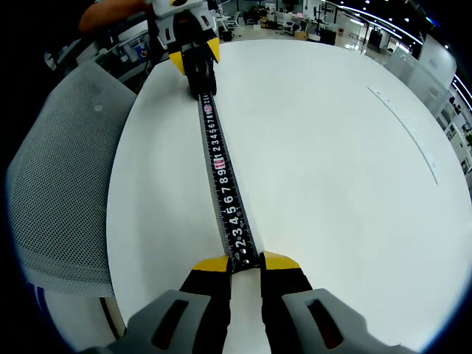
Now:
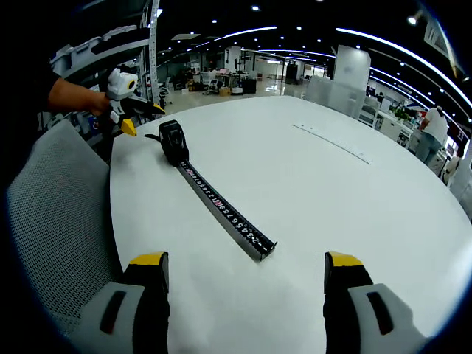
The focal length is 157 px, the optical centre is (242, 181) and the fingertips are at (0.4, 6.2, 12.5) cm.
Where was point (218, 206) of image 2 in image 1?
[218, 168]
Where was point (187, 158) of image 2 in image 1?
[214, 91]
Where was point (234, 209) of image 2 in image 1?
[235, 180]
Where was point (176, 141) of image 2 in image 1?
[197, 68]
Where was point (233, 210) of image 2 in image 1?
[233, 182]
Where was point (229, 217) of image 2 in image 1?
[223, 191]
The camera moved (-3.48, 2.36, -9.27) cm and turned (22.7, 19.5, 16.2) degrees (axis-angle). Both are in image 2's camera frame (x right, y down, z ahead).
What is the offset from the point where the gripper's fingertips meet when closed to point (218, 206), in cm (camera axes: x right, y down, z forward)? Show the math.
In image 1: (218, 168)
Lens distortion: small
With the camera's turn undone = (218, 168) rotated by (-22.7, -19.5, -16.2) degrees = (161, 252)
Parallax in x = 161 - 218 = -57 px
Pixels from centre = 161 - 242 = -81 px
Depth = (focal length × move right - pixels from centre × move ahead) / parallax = (157 × (-3.48) - (-81) × (-9.27)) / (-57) = (-546.36 - 750.87) / (-57) = -1297.23 / (-57) = 22.8 cm
Right of the camera = (x - centre x) × depth / focal length = (218 - 242) × 22.8 / 157 = -3.5 cm
Down from the camera = (y - centre y) × depth / focal length = (206 - 181) × 22.8 / 157 = 3.6 cm
From the fingertips = (right, down, depth) - fingertips = (-3.5, 3.6, 22.8) - (0.4, 6.2, 12.5) = (-3.9, -2.6, 10.3) cm
Is that point where the fingertips would close? no
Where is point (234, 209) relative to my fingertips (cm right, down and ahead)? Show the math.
In image 1: (235, 180)
Lens distortion: small
With the camera's turn undone = (235, 180) rotated by (-22.7, -19.5, -16.2) degrees = (185, 259)
Parallax in y = 259 - 209 = 50 px
Pixels from centre = 259 - 181 = 78 px
Depth = (focal length × move down - pixels from centre × move ahead) / parallax = (157 × 2.36 - 78 × (-9.27)) / 50 = (370.52 - (-723.06)) / 50 = 1093.58 / 50 = 21.9 cm
Right of the camera = (x - centre x) × depth / focal length = (234 - 242) × 21.9 / 157 = -1.1 cm
Down from the camera = (y - centre y) × depth / focal length = (209 - 181) × 21.9 / 157 = 3.9 cm
From the fingertips = (right, down, depth) - fingertips = (-1.1, 3.9, 21.9) - (0.4, 6.2, 12.5) = (-1.5, -2.3, 9.4) cm
Is that point where the fingertips would close? no
